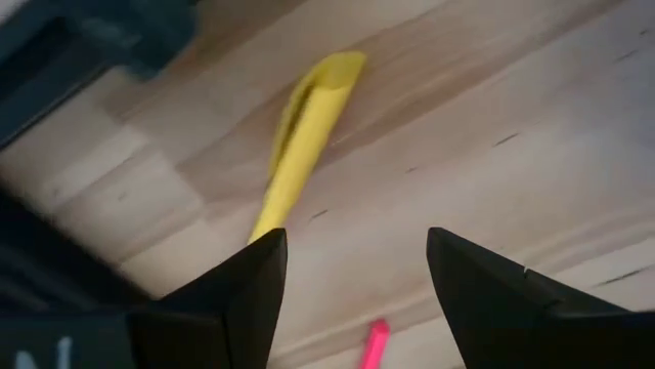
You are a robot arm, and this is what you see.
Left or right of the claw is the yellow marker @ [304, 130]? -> left
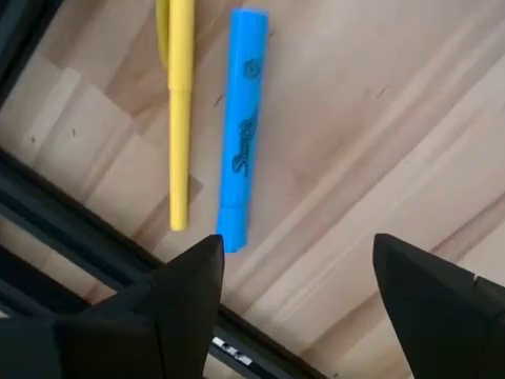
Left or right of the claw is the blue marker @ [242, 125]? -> left
